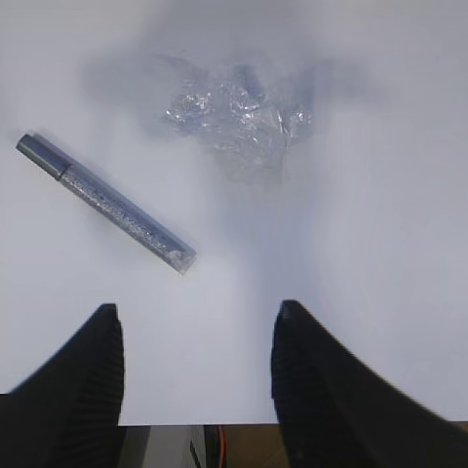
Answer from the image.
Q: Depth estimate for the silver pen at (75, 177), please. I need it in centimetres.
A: 29.6 cm
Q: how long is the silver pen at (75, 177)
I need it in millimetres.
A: 130 mm
